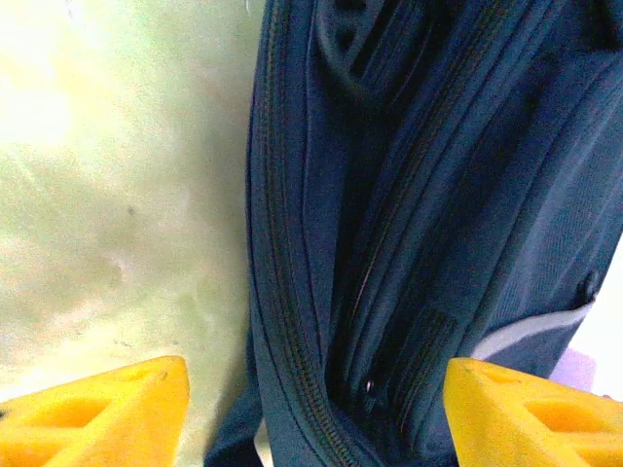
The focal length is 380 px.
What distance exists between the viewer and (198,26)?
0.101 m

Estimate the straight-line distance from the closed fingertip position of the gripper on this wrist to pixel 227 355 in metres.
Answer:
0.059

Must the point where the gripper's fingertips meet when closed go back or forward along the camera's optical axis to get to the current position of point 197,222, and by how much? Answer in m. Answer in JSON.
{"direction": "forward", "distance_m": 0.023}

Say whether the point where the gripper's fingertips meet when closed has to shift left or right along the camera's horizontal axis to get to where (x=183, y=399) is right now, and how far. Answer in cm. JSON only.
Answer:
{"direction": "left", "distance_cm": 3.2}

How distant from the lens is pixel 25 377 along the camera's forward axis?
3.81 inches

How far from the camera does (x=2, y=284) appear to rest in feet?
0.288

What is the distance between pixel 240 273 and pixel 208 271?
0.013 meters

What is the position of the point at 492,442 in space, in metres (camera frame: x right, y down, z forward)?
(0.033, 0.039, 0.070)

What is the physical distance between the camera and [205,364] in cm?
13.7

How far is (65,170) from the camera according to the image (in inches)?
3.52

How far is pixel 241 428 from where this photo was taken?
0.512ft

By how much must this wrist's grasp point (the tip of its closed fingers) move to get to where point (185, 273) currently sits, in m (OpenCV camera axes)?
(-0.041, -0.017, 0.025)

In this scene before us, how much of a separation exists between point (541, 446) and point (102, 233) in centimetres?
10.4

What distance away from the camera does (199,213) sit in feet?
0.384

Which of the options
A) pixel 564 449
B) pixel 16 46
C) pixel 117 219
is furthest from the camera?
pixel 117 219

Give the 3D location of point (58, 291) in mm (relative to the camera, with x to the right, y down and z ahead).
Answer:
(-64, 15, 96)

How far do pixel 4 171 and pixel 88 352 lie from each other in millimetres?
53

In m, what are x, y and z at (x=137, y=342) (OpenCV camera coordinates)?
(-0.053, 0.033, 0.116)

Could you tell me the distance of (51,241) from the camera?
0.301 feet

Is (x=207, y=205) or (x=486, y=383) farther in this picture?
(x=207, y=205)

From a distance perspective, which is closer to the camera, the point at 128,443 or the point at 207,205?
the point at 128,443

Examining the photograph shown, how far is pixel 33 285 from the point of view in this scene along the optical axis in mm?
92

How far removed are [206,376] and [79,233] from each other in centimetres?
7.0

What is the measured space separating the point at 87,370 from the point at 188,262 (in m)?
0.041

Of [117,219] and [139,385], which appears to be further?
[117,219]

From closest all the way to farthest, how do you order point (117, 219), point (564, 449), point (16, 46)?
point (564, 449) → point (16, 46) → point (117, 219)

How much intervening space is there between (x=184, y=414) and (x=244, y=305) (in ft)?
0.172
